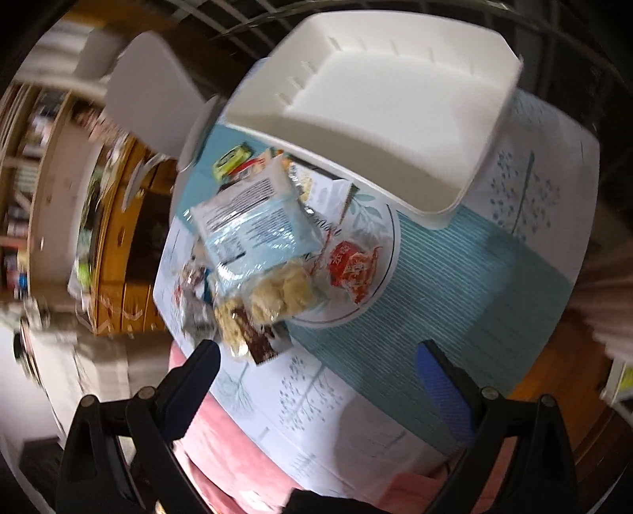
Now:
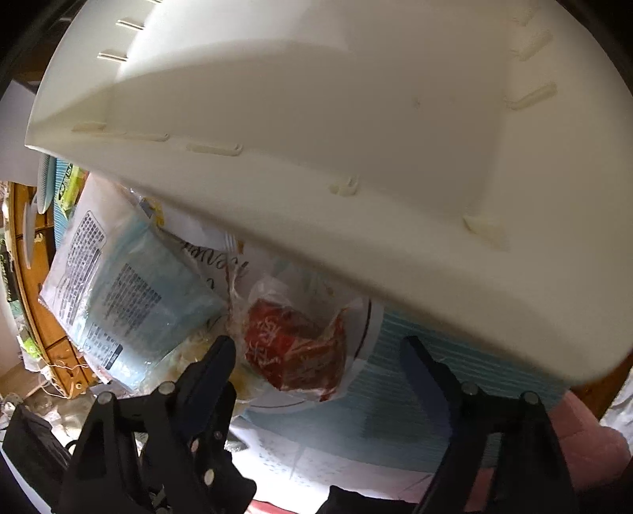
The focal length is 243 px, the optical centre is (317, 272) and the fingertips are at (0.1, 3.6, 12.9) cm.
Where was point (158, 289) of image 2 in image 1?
[293, 226]
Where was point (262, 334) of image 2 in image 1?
[341, 251]
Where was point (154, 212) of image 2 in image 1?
[303, 194]
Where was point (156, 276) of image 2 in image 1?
[294, 220]
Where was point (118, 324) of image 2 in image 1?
[254, 238]
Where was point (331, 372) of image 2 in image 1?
[366, 275]
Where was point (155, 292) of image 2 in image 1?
[290, 227]
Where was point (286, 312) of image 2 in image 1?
[355, 244]
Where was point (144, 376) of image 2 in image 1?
[248, 274]
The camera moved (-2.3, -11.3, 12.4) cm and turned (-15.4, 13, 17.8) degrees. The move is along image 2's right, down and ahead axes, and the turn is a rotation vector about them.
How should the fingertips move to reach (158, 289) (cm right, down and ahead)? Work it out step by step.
In image 1: (293, 226)
Lens distortion: large, but it has little effect on this depth
Without the rotation = (293, 226) rotated by (15.4, -13, -17.8) degrees = (204, 169)
Shift in y = 169 - 289 = -120 px
Pixels from centre = 169 - 272 = -103 px
Depth = (focal length * move down - pixels from centre * move ahead) / shift = (243 * (-11.3) - (-103) * 12.4) / (-120) = (-2745.9 - (-1277.2)) / (-120) = -1468.7 / (-120) = 12.2 cm
Right of the camera ~ -9.5 cm
Down from the camera ~ 1.0 cm
From the fingertips = (right, down, depth) - fingertips = (-9.5, 1.0, 12.2) - (0.1, 3.6, 12.9) = (-9.6, -2.6, -0.7) cm
Between the fingers? no
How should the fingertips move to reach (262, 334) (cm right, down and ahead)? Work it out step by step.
In image 1: (341, 251)
Lens distortion: small
Without the rotation = (341, 251) rotated by (15.4, -13, -17.8) degrees = (267, 184)
Shift in y = 184 - 334 = -150 px
Pixels from centre = 184 - 272 = -88 px
Depth = (focal length * move down - pixels from centre * move ahead) / shift = (243 * (-11.3) - (-88) * 12.4) / (-150) = (-2745.9 - (-1091.2)) / (-150) = -1654.7 / (-150) = 11.0 cm
Right of the camera = (x - centre x) * depth / focal length = (262 - 317) * 11.0 / 243 = -2.5 cm
Down from the camera = (y - centre y) * depth / focal length = (334 - 272) * 11.0 / 243 = 2.8 cm
From the fingertips = (right, down, depth) - fingertips = (-2.5, 2.8, 11.0) - (0.1, 3.6, 12.9) = (-2.6, -0.8, -1.9) cm
Between the fingers? maybe
